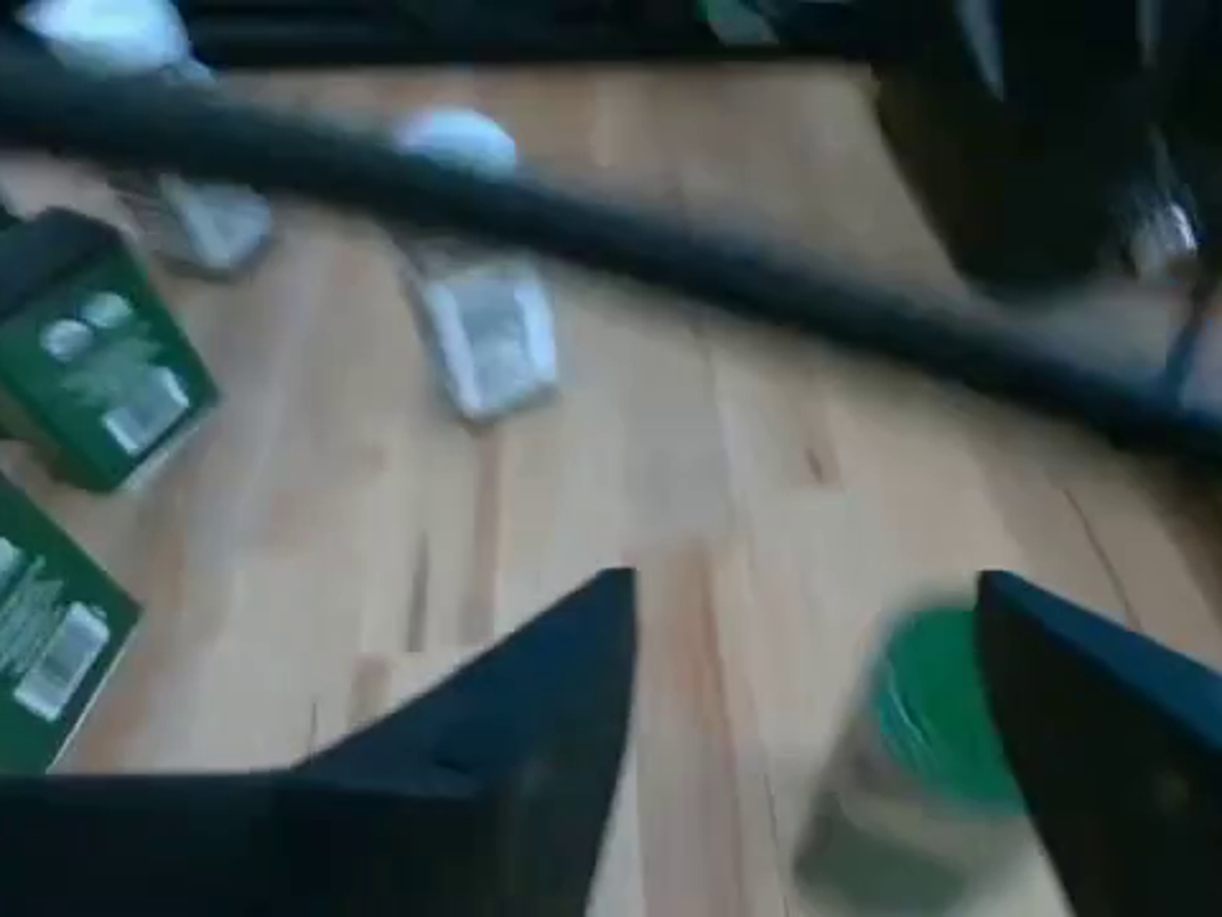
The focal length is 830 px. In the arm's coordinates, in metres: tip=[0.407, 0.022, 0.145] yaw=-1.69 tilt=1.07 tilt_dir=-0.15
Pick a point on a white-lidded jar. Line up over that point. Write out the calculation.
White-lidded jar: pixel (110, 36)
Going straight down, the gripper lands at: (733, 902)
Error right in the image ~ -0.234 m
Error up in the image ~ 0.251 m
Image right, in the arm's axes = (cos(yaw), sin(yaw)) = (cos(-1.69), sin(-1.69)) = (-0.119, -0.993)
Image up, in the arm's axes = (-sin(yaw), cos(yaw)) = (0.993, -0.119)
Move = error right * image right + error up * image up = -0.234 * (-0.119, -0.993) + 0.251 * (0.993, -0.119) = (0.277, 0.202) m
New position = tip + move = (0.407, 0.022) + (0.277, 0.202) = (0.684, 0.224) m
Length of the move = sqrt(0.277**2 + 0.202**2) = 0.343 m
Lined up to begin with (within 0.02 m)? 0.343 >= 0.02, so no
